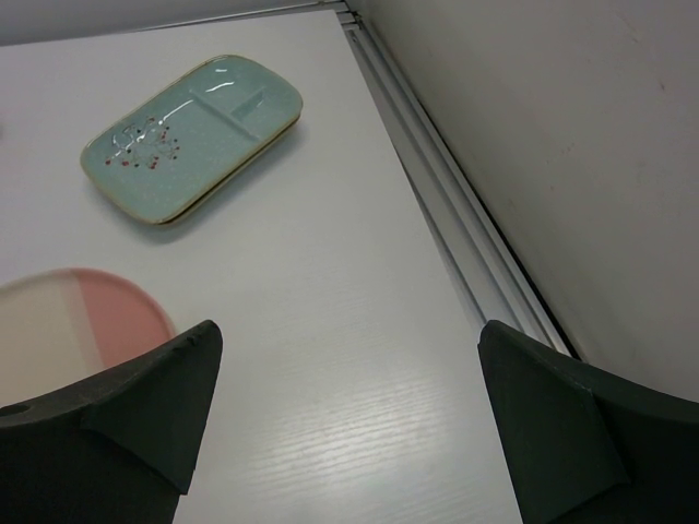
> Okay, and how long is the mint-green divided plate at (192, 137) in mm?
220 mm
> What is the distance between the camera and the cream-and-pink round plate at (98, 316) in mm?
358 mm
